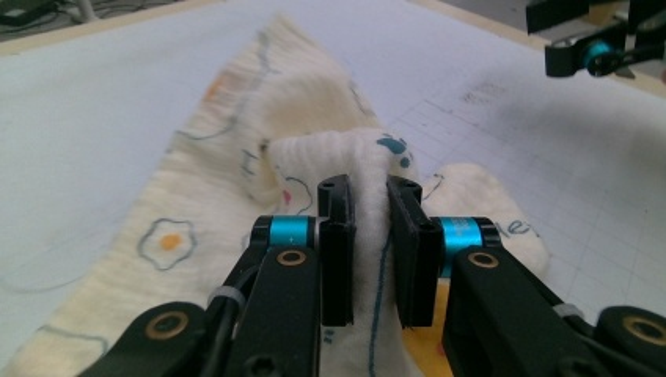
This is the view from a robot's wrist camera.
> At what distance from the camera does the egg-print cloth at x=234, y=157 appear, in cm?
Roughly 18.6 cm.
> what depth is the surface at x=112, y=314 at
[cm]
Roughly 14.2 cm.
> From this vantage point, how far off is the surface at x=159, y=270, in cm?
Roughly 15.5 cm.
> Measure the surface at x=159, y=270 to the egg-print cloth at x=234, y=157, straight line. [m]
Roughly 0.068 m.
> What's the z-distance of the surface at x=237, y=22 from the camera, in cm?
Roughly 34.7 cm.
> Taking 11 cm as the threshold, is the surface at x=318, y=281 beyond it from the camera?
No.
